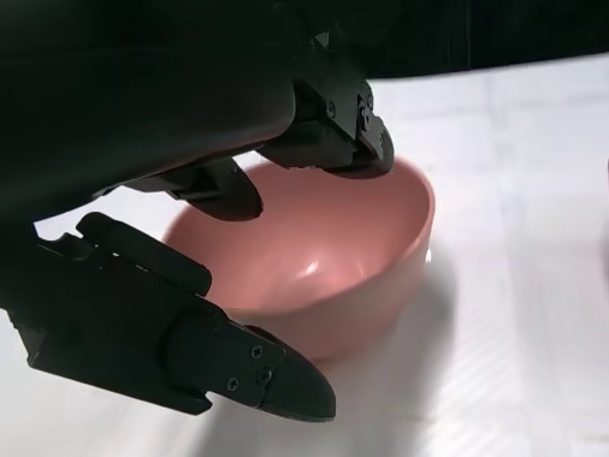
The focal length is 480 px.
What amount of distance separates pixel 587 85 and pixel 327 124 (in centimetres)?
36.8

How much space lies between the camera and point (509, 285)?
0.228m

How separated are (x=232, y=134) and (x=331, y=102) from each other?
41 mm

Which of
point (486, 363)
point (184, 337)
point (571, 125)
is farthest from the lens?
point (571, 125)

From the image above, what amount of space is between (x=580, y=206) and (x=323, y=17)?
0.539 m

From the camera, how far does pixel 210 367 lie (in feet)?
0.333

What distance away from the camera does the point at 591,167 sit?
0.295 m

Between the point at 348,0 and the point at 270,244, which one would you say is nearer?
the point at 270,244

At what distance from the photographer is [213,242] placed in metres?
0.228

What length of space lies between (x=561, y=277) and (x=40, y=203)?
22.8 centimetres

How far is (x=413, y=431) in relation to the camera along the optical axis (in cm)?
17.7

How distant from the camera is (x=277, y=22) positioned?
88 millimetres

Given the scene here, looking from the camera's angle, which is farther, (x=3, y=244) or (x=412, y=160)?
(x=412, y=160)

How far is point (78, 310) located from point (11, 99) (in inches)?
1.65

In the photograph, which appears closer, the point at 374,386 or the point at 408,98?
the point at 374,386

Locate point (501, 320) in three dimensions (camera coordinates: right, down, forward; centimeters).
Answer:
(8.8, 4.1, 21.1)

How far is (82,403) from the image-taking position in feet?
0.730

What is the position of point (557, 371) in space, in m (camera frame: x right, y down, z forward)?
(0.100, 0.056, 0.185)

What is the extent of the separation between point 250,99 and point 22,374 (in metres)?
0.240

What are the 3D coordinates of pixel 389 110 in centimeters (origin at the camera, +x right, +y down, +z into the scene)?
(7.6, -10.6, 43.4)

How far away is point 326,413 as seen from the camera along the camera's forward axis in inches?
4.82

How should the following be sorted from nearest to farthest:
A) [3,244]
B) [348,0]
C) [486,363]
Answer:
[3,244] → [486,363] → [348,0]

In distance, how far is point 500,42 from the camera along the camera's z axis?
0.718 meters
